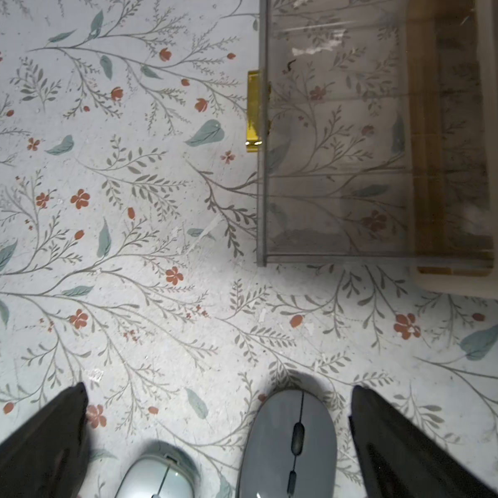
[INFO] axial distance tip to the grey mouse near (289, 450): 4.5 cm
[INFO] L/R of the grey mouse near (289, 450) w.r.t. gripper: right
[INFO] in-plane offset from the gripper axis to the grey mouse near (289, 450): 4.4 cm right, then 10.7 cm down
